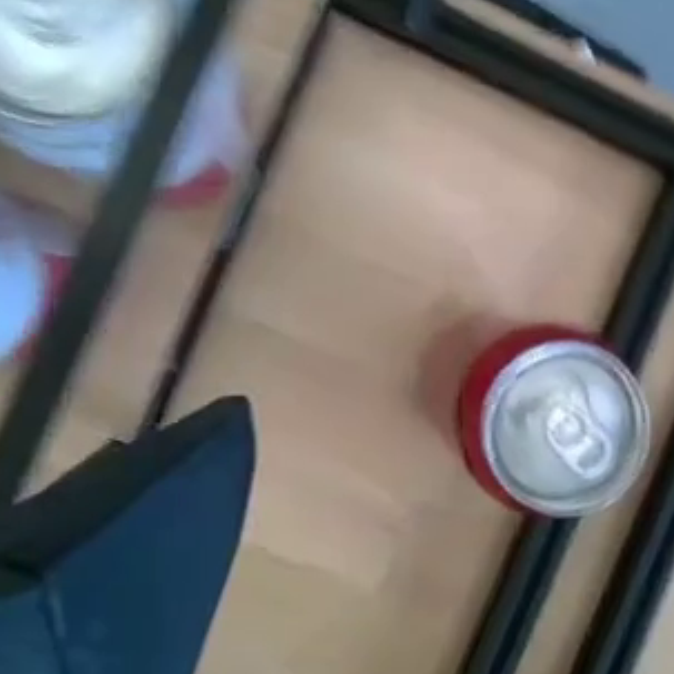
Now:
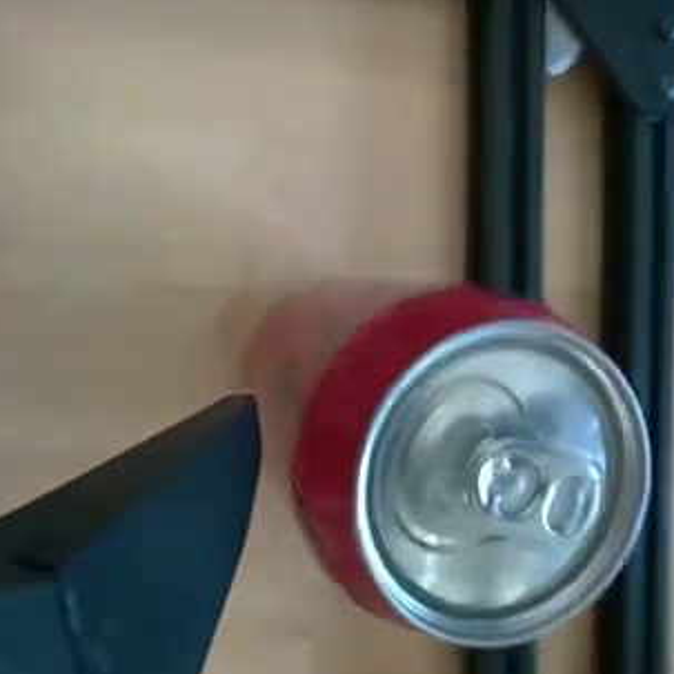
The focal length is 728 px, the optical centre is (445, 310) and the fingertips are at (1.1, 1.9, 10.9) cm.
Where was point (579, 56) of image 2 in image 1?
out of view
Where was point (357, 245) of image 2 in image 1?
[533, 303]
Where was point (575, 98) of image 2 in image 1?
out of view
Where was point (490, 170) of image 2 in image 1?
[634, 290]
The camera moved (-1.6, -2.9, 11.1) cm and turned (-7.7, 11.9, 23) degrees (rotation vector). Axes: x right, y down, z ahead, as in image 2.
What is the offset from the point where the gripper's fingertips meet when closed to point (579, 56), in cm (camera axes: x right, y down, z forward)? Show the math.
Match in image 1: out of view, so can't triangulate
Depth ≈ 24.9 cm
Right of the camera = (x − centre x) × depth / focal length = (579 − 445) × 24.9 / 728 = 4.6 cm
Down from the camera = (y − centre y) × depth / focal length = (56 − 310) × 24.9 / 728 = -8.7 cm
Offset = (right, down, depth) − fingertips = (4.6, -8.7, 24.9) − (1.1, 1.9, 10.9) = (3.5, -10.6, 14.0) cm
Would the fingertips close on that exact spot? no
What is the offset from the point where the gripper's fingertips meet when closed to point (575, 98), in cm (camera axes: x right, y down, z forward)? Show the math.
Match in image 1: out of view, so can't triangulate
Depth ≈ 25.3 cm
Right of the camera = (x − centre x) × depth / focal length = (575 − 445) × 25.3 / 728 = 4.5 cm
Down from the camera = (y − centre y) × depth / focal length = (98 − 310) × 25.3 / 728 = -7.4 cm
Offset = (right, down, depth) − fingertips = (4.5, -7.4, 25.3) − (1.1, 1.9, 10.9) = (3.4, -9.3, 14.4) cm
Would the fingertips close on that exact spot? no
